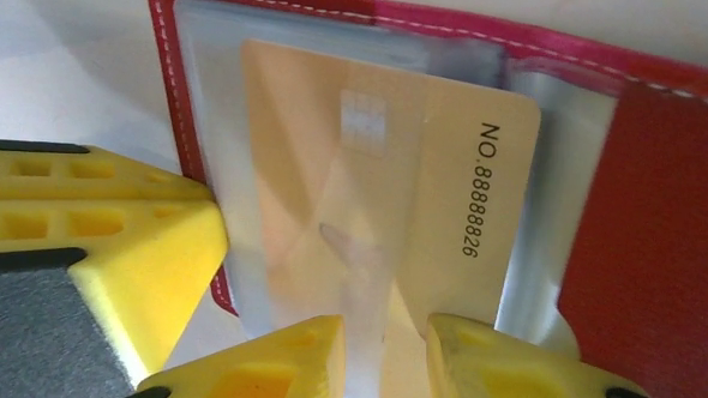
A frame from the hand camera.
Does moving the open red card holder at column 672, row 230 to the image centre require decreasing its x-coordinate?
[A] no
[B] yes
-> B
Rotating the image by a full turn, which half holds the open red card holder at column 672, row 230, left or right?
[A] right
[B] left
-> A
